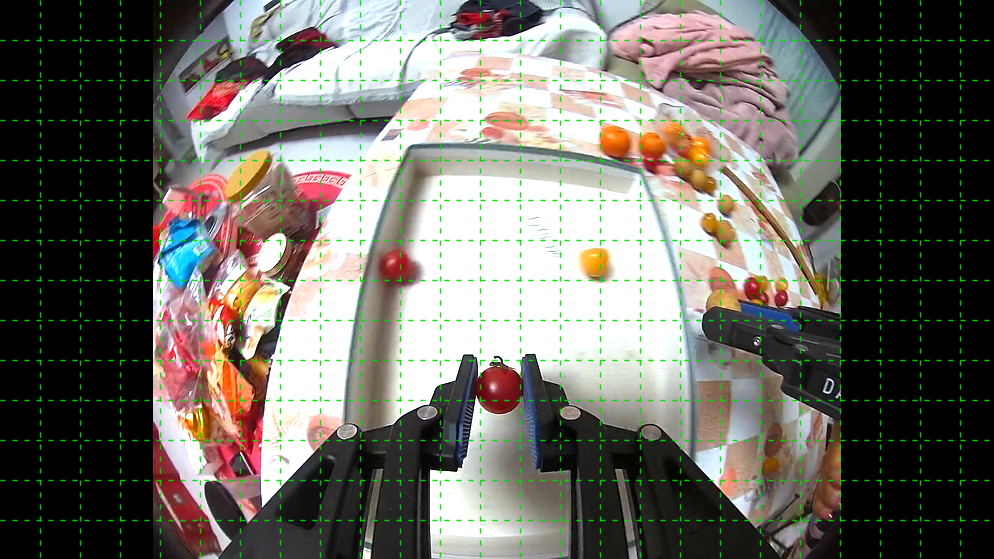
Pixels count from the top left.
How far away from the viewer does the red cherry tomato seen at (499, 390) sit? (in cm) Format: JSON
{"result_cm": 10.9}
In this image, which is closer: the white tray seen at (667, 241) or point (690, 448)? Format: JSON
{"result": "point (690, 448)"}
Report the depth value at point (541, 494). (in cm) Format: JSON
{"result_cm": 13.1}
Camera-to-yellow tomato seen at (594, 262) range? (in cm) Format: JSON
{"result_cm": 17.5}
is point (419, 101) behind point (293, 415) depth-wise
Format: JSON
{"result": true}
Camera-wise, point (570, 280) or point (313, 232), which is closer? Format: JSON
{"result": "point (570, 280)"}
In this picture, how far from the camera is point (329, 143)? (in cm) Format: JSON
{"result_cm": 102.5}
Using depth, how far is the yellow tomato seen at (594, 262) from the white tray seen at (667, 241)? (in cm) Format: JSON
{"result_cm": 6.8}
